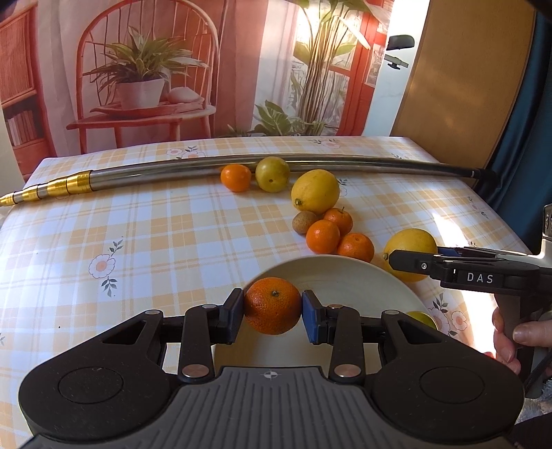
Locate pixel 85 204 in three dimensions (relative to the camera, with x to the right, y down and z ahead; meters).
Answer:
(-0.248, -0.038, 0.278)

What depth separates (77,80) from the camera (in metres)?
0.47

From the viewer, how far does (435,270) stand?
177 mm

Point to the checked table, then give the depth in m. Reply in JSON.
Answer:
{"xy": [155, 235], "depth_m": 0.262}

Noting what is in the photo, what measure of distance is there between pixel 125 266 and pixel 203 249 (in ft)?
0.27

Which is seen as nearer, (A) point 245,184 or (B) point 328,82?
(A) point 245,184

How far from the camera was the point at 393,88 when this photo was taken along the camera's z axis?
1.01m

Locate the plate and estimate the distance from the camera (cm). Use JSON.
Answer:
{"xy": [348, 276], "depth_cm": 23.6}

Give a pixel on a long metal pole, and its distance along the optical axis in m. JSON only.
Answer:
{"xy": [172, 170], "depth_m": 0.321}

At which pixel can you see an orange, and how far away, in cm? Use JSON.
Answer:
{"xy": [272, 305], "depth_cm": 13.3}

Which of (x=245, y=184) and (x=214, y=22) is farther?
(x=214, y=22)

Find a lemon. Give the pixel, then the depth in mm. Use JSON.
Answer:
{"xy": [316, 191], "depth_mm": 285}

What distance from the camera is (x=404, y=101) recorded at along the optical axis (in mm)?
599

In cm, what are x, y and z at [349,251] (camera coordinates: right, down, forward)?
(7.9, 1.8, 25.1)

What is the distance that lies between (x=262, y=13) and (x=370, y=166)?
1.642 ft

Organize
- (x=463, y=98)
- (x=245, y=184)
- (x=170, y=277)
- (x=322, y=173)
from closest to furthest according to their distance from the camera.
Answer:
(x=170, y=277) < (x=322, y=173) < (x=245, y=184) < (x=463, y=98)

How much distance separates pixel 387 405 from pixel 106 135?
0.85 meters

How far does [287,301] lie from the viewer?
5.34 inches

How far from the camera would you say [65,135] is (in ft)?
1.83

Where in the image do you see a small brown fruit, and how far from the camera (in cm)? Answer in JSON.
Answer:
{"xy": [304, 221], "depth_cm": 28.0}

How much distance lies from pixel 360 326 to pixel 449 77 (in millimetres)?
746

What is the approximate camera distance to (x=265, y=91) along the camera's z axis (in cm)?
66.7

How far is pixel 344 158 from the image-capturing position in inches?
15.44
